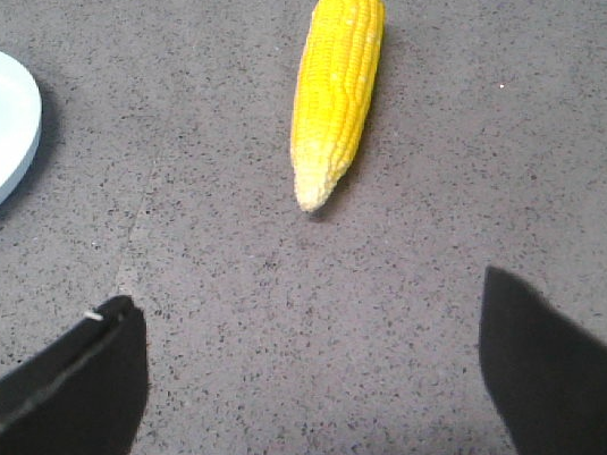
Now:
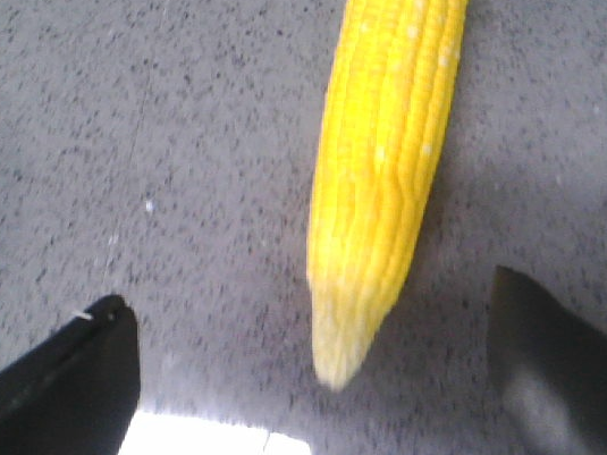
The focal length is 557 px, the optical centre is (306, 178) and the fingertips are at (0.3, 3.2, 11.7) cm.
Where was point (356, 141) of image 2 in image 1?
[319, 72]
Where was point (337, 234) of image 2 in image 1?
[309, 117]
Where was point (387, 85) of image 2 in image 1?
[336, 45]
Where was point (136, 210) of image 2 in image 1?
[172, 145]
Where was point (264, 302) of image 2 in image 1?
[261, 190]
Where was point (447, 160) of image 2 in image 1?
[380, 112]
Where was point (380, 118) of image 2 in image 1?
[332, 60]
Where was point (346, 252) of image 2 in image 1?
[315, 126]
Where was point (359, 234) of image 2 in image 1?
[322, 115]
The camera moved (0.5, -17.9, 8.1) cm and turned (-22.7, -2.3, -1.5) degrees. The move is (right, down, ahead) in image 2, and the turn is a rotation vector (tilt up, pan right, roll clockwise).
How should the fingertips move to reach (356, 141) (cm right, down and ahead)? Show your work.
Match in image 1: (319, 72)
Lens distortion: small
Without the rotation = (319, 72) rotated by (22.7, 2.3, 1.5) degrees = (353, -190)
Disparity in y = -190 − 141 = -331 px
Pixels from centre = -190 − 178 = -368 px
Depth = (focal length × move down − pixels from centre × move ahead) ÷ disparity = (557 × (-17.9) − (-368) × 8.1) ÷ (-331) = (-9970.3 − (-2980.8)) ÷ (-331) = -6989.5 ÷ (-331) = 21.1 cm
Right of the camera = (x − centre x) × depth ÷ focal length = (356 − 306) × 21.1 ÷ 557 = 1.9 cm
Down from the camera = (y − centre y) × depth ÷ focal length = (141 − 178) × 21.1 ÷ 557 = -1.4 cm
Offset = (right, down, depth) − fingertips = (1.9, -1.4, 21.1) − (0.3, 3.2, 11.7) = (1.6, -4.6, 9.4) cm
Between the fingers? no
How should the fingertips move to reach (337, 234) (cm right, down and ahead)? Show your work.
Match in image 1: (309, 117)
Lens distortion: small
Without the rotation = (309, 117) rotated by (22.7, 2.3, 1.5) degrees = (339, -130)
Disparity in y = -130 − 234 = -364 px
Pixels from centre = -130 − 178 = -308 px
Depth = (focal length × move down − pixels from centre × move ahead) ÷ disparity = (557 × (-17.9) − (-308) × 8.1) ÷ (-364) = (-9970.3 − (-2494.8)) ÷ (-364) = -7475.5 ÷ (-364) = 20.5 cm
Right of the camera = (x − centre x) × depth ÷ focal length = (337 − 306) × 20.5 ÷ 557 = 1.1 cm
Down from the camera = (y − centre y) × depth ÷ focal length = (234 − 178) × 20.5 ÷ 557 = 2.1 cm
Offset = (right, down, depth) − fingertips = (1.1, 2.1, 20.5) − (0.3, 3.2, 11.7) = (0.8, -1.1, 8.8) cm
Between the fingers? no
